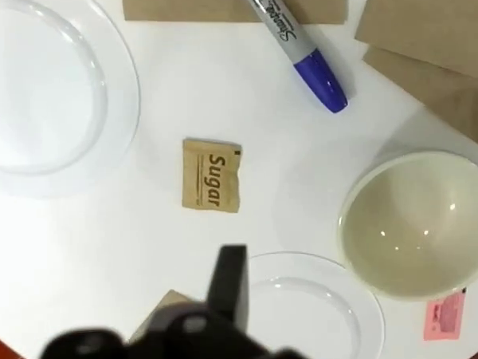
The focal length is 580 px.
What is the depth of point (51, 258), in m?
0.53
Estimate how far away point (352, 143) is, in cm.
48.7
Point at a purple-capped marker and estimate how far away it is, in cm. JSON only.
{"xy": [289, 33], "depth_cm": 43.3}
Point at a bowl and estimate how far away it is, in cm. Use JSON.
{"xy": [423, 226], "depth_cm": 51.5}
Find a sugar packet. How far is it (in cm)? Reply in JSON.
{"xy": [212, 175], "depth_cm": 49.3}
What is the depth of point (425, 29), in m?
0.45
